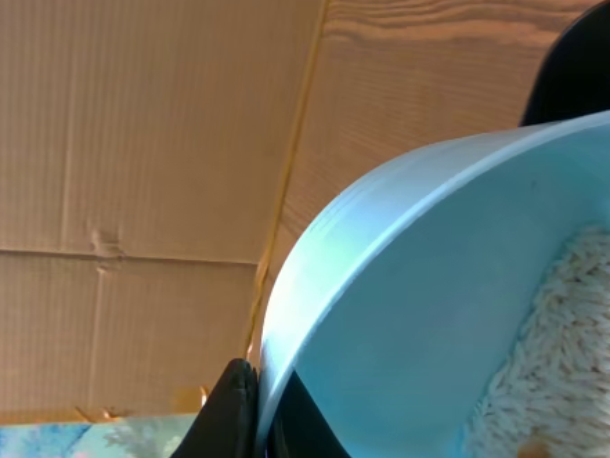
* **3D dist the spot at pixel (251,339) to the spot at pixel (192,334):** 0.074 m
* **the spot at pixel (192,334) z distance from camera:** 0.513 m
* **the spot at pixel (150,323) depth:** 0.486 m
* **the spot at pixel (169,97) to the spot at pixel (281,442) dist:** 0.396 m
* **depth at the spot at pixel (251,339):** 0.548 m
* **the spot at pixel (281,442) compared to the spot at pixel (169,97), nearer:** The spot at pixel (281,442)
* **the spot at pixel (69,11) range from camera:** 0.347 m
